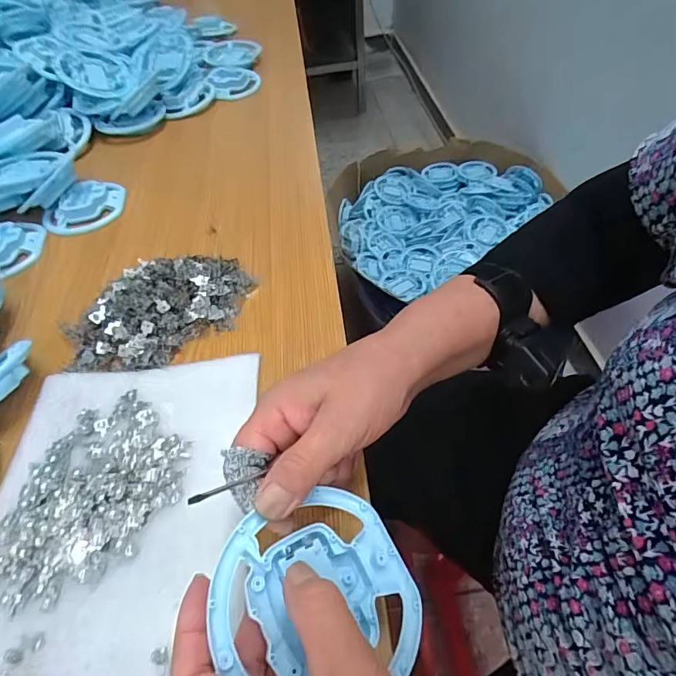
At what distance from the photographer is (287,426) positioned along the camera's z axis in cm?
25.2

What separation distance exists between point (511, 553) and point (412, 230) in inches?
37.61

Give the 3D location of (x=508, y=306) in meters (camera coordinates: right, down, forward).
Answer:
(0.119, -0.022, 0.317)

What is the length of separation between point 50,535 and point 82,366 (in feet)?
0.490

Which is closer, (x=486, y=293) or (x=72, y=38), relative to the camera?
(x=486, y=293)

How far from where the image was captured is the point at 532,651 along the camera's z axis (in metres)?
0.309

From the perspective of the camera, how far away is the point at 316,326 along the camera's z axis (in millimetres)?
424

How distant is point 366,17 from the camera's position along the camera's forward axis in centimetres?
186.5

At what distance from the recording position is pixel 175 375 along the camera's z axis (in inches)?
15.23

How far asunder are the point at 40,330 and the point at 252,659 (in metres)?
0.396

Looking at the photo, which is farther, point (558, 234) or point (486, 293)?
point (558, 234)

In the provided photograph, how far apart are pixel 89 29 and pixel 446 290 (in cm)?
80.7

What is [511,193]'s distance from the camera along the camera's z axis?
3.969 ft

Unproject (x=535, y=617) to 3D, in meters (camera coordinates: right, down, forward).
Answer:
(0.135, 0.192, 0.311)

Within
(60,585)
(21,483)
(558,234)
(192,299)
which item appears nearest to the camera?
(60,585)

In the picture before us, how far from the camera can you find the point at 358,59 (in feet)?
6.631

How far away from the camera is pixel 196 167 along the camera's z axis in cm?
80.3

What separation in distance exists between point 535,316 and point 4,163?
2.121 feet

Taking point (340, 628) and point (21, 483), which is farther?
point (21, 483)

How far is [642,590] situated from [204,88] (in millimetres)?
824

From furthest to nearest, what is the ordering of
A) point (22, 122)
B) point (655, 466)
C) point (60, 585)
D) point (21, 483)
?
point (22, 122) > point (21, 483) > point (60, 585) > point (655, 466)

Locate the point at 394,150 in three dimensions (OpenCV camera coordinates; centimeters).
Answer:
(16.0, -52.7, 127.8)

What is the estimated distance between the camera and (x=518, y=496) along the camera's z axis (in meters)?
0.366
